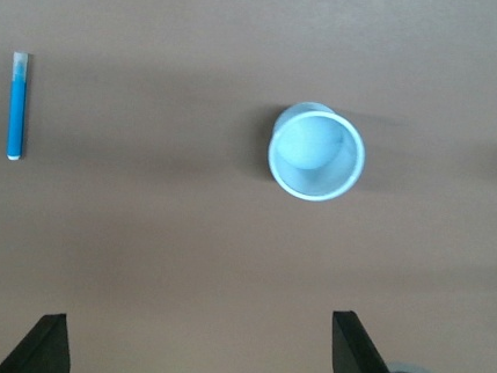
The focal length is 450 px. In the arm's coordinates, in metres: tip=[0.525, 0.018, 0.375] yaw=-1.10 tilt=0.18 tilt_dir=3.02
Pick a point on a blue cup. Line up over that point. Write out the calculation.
Blue cup: pixel (316, 148)
Where the gripper would land: (250, 125)
Gap right in the picture ≈ 0.077 m
Gap up in the picture ≈ -0.025 m
Picture right, in the arm's axes = (cos(yaw), sin(yaw)) = (cos(-1.10), sin(-1.10)) = (0.454, -0.891)
Picture up, in the arm's axes = (-sin(yaw), cos(yaw)) = (0.891, 0.454)
Move = gap right · picture right + gap up · picture up = 0.077 · (0.454, -0.891) + (-0.025) · (0.891, 0.454) = (0.013, -0.080) m
Target = tip + move = (0.525, 0.018) + (0.013, -0.080) = (0.538, -0.062) m
Length of the move = √(0.013² + (-0.080)²) = 0.081 m
Lined up before moving (within 0.02 m)? 0.081 ≥ 0.02, so no
